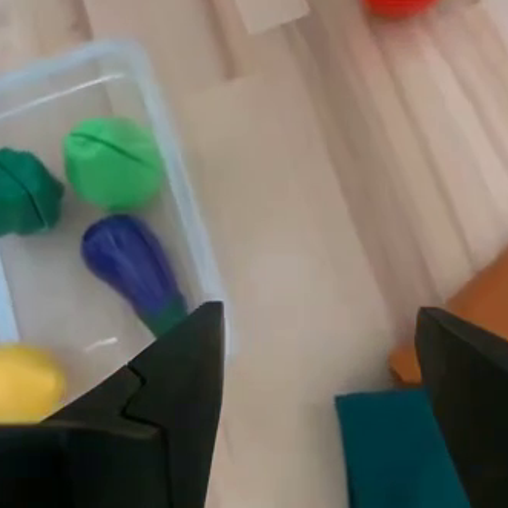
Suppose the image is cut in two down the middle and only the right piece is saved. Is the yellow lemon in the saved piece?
No.
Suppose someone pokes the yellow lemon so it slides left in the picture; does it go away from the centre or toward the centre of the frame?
Away from the centre.
